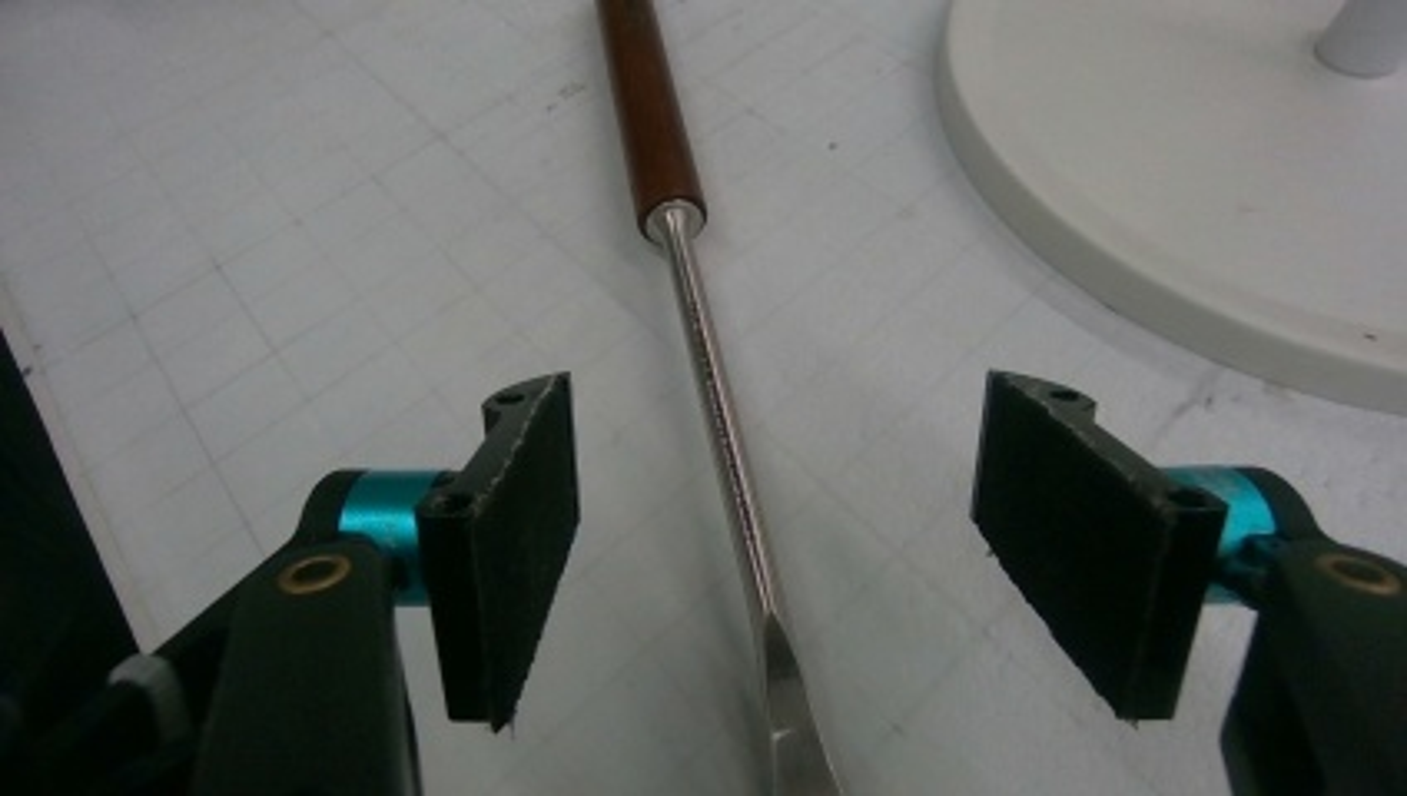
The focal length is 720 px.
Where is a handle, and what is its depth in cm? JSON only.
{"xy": [642, 87], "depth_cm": 19.3}
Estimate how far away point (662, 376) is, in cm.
16.4
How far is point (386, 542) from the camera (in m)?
0.07
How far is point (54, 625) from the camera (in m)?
0.14
